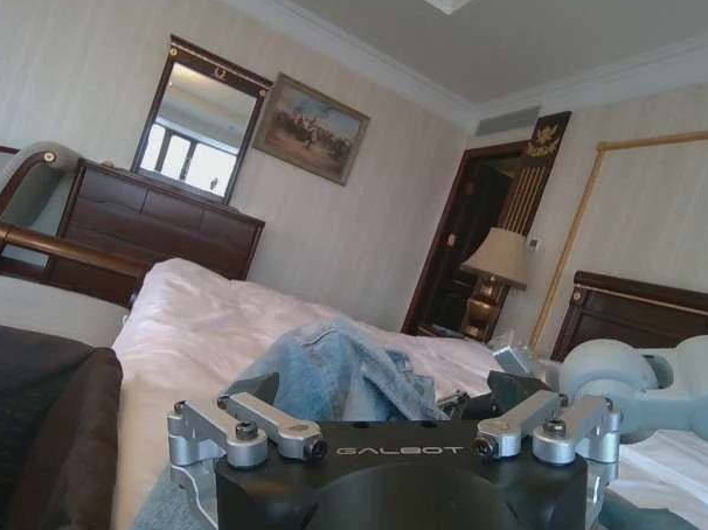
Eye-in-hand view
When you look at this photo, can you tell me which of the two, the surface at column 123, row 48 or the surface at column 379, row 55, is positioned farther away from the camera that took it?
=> It's the surface at column 379, row 55.
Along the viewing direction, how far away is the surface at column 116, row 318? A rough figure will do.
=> Roughly 1.4 metres from the viewpoint.
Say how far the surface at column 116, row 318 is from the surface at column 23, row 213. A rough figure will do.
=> Around 1.9 metres.
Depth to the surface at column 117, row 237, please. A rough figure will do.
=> Approximately 2.9 metres.
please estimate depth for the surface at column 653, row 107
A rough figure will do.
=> Its depth is about 2.5 metres.
